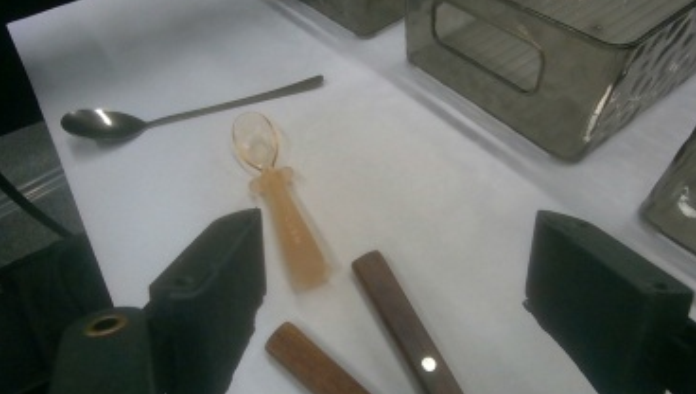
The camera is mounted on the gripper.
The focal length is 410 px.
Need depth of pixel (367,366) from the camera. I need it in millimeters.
180 millimeters

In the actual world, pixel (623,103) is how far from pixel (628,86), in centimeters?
1.2 centimeters

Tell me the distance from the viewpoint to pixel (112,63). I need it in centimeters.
36.4 centimeters

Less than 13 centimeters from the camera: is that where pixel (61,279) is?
no

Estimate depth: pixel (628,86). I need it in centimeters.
20.5 centimeters

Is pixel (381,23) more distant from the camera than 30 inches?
no

